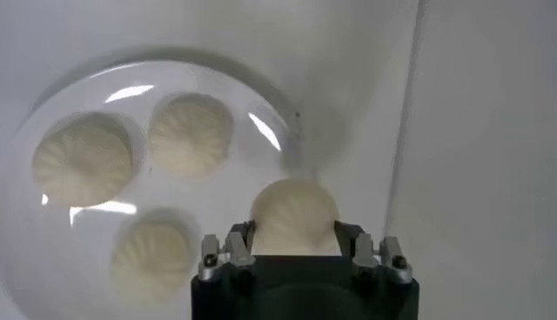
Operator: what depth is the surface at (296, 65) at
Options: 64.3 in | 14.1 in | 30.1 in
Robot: 14.1 in
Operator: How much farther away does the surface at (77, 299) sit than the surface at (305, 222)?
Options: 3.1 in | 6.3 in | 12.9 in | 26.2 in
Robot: 3.1 in
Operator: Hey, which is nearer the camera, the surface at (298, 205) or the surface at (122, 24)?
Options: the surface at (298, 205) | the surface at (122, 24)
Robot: the surface at (298, 205)
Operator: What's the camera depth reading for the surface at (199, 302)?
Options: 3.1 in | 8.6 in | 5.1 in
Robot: 5.1 in
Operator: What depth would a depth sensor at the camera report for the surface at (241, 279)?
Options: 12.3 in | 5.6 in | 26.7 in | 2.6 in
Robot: 5.6 in
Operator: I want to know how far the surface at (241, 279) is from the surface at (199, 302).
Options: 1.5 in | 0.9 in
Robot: 0.9 in
